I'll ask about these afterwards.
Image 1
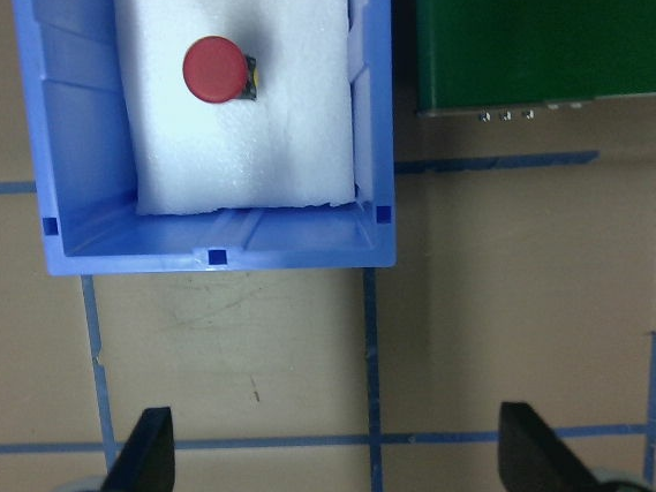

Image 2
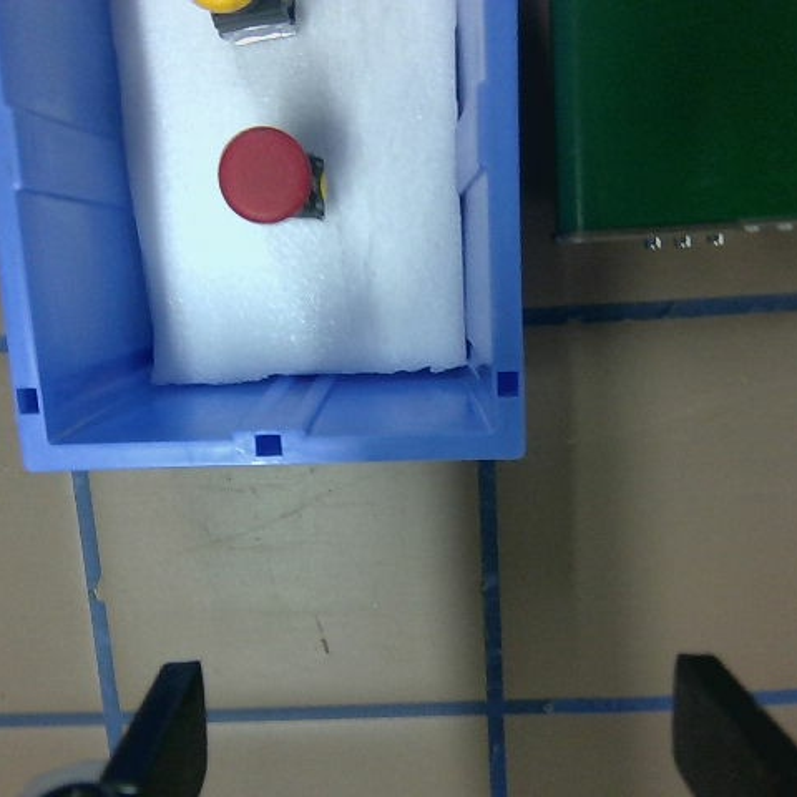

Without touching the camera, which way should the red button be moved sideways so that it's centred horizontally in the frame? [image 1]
right
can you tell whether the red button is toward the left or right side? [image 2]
left
